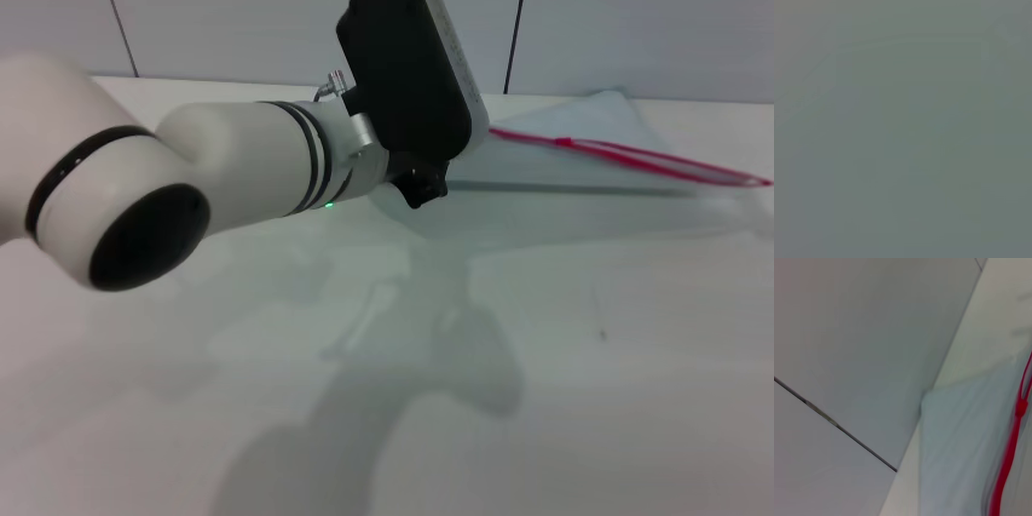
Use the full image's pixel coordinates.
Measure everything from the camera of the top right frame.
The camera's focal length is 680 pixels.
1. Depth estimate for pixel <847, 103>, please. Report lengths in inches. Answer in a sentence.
It's roughly 12.0 in from the lens.
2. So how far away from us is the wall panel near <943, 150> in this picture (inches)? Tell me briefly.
12.0 in or so.
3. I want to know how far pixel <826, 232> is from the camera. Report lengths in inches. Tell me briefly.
Somewhere near 12.2 in.
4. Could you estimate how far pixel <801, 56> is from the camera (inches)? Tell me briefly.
Roughly 12.0 in from the viewpoint.
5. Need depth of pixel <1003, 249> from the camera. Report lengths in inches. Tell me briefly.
Around 12.0 in.
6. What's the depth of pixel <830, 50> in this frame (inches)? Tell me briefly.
Close to 12.0 in.
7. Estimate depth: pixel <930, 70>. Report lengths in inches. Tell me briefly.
Somewhere near 11.9 in.
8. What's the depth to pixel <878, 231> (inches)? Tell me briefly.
About 12.1 in.
